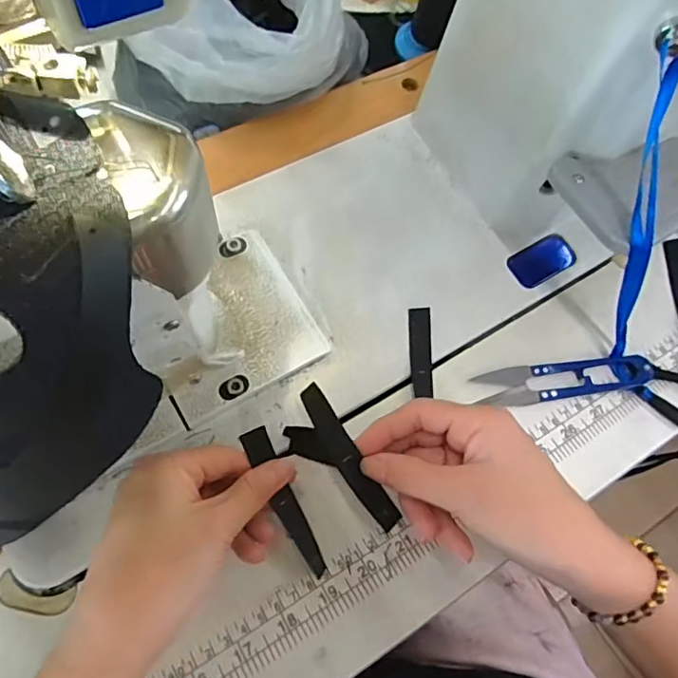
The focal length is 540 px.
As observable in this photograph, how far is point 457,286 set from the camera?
376 millimetres

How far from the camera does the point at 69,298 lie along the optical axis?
0.15 m

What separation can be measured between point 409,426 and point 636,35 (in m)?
0.21

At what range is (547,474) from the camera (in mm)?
260

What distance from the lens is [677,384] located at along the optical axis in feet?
1.16

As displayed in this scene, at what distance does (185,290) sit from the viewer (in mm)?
214

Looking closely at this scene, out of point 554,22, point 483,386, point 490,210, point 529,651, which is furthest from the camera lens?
point 529,651

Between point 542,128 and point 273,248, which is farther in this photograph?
point 273,248

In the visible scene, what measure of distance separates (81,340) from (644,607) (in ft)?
0.88

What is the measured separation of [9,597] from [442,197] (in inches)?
14.48

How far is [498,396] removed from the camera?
34.5 cm

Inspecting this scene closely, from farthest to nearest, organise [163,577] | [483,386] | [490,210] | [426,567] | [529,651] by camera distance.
[529,651]
[490,210]
[483,386]
[426,567]
[163,577]

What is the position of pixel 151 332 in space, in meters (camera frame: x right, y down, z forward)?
(-0.078, -0.003, 0.223)

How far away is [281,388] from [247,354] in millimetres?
30

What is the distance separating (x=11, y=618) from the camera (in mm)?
282

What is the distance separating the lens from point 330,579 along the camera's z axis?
29.4cm

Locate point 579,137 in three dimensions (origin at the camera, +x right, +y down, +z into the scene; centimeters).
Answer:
(13.5, -11.3, 30.0)

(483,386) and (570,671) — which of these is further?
(570,671)

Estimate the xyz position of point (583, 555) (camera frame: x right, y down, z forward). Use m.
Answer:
(0.113, 0.100, 0.248)

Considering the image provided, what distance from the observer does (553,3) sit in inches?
10.25

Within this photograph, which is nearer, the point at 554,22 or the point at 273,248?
the point at 554,22

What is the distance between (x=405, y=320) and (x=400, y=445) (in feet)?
0.32

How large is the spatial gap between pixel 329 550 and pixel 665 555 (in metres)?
1.28
